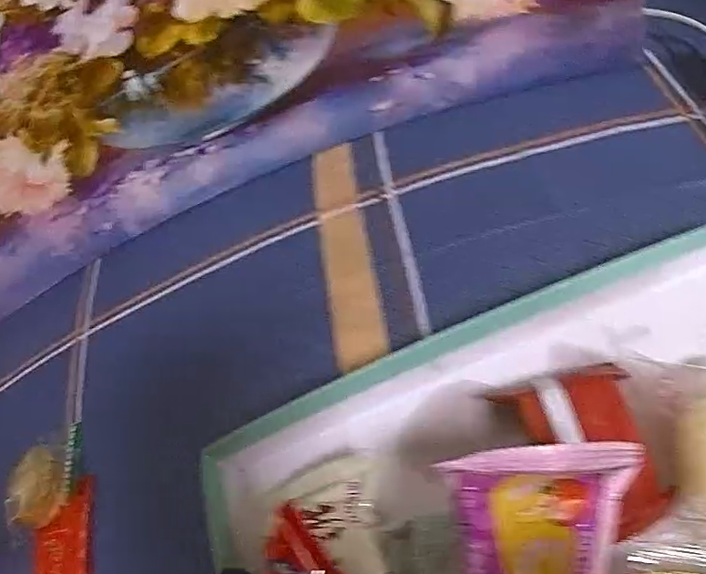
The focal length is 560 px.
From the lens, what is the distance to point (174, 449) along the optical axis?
296 mm

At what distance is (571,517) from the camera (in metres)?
0.14

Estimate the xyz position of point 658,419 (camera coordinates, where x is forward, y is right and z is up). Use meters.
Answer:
(0.186, 0.116, -0.048)

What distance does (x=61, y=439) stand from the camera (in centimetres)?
34.0

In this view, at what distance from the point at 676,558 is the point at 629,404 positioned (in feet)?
0.26

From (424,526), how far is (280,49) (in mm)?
290

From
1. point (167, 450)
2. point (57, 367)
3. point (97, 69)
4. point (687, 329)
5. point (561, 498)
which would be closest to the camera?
point (561, 498)

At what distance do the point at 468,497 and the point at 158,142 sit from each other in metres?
0.32

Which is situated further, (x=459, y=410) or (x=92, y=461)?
(x=92, y=461)

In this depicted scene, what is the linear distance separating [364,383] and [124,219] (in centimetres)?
26.3

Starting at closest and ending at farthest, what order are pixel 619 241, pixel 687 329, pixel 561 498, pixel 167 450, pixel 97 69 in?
pixel 561 498, pixel 687 329, pixel 619 241, pixel 167 450, pixel 97 69

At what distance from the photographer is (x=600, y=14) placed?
31.9 cm

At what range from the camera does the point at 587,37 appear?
0.33 meters

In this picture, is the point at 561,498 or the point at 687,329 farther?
the point at 687,329

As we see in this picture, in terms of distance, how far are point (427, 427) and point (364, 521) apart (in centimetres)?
5.5

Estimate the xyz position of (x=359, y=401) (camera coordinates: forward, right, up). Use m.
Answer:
(0.254, 0.003, -0.052)

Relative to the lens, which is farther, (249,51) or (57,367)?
(57,367)

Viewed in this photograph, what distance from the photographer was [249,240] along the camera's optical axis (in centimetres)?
36.5

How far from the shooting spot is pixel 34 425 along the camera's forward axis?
361 millimetres

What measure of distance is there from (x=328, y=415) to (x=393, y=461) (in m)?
0.04

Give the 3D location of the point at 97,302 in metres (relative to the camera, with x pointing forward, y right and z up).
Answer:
(0.399, -0.197, -0.002)

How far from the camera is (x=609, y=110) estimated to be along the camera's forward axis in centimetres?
32.5

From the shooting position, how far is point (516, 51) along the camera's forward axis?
0.34m
